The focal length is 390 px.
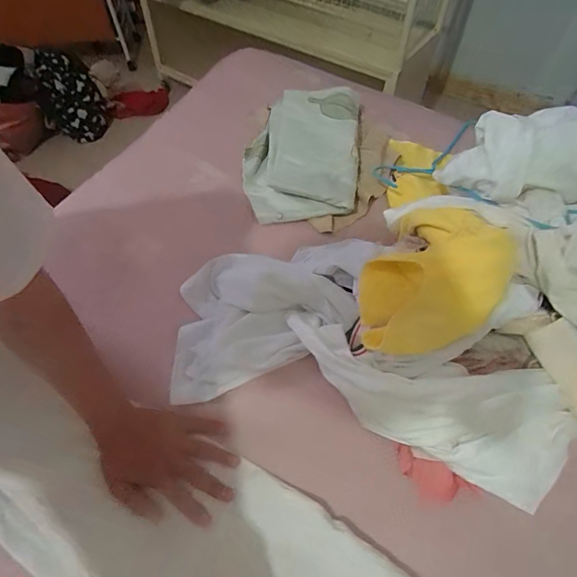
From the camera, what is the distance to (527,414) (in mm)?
440

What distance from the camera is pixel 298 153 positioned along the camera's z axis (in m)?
0.693

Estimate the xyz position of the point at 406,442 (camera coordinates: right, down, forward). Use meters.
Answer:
(0.135, 0.176, 0.447)

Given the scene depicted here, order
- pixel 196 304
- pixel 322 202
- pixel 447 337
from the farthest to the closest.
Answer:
pixel 322 202 → pixel 196 304 → pixel 447 337

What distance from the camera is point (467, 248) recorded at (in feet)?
1.373

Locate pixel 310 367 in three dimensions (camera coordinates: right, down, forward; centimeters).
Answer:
(3.0, 10.8, 54.1)

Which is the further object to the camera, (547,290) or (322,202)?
(322,202)

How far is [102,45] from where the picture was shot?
2.105 m

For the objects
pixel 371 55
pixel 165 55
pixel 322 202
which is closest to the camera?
pixel 322 202

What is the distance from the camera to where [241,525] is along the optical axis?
1.430 ft

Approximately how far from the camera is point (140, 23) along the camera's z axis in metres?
2.286

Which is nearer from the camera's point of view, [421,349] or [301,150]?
[421,349]

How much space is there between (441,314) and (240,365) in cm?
25.2

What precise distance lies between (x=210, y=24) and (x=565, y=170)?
5.126ft

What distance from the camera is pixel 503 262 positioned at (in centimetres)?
40.1

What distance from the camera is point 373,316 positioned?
1.518 ft

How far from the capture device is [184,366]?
522 mm

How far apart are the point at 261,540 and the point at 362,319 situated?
0.270m

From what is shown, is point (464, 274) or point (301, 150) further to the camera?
point (301, 150)

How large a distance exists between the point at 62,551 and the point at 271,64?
37.61 inches

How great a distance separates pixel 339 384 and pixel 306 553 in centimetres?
18.1

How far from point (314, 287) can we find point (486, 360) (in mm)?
244

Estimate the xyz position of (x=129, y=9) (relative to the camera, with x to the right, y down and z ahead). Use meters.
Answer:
(-0.903, -1.581, 2.260)
